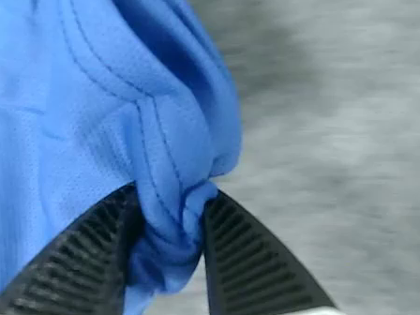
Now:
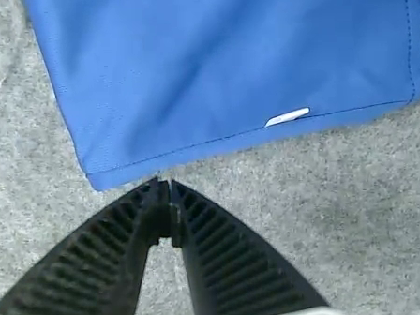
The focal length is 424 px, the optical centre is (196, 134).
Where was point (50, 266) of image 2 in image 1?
on the gripper
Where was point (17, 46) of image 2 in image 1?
hidden
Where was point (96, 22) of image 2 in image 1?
hidden
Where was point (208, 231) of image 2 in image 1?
on the gripper
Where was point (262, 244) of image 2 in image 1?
on the gripper
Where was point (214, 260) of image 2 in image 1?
on the gripper
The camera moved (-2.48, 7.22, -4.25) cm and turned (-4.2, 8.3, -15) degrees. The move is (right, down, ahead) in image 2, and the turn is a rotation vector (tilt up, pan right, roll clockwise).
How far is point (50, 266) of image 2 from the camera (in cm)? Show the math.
In image 1: it moves with the camera, so can't triangulate
Depth by eye ≈ 9.3 cm
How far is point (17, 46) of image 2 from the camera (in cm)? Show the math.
In image 1: hidden, so can't triangulate
Depth by eye ≈ 20.9 cm
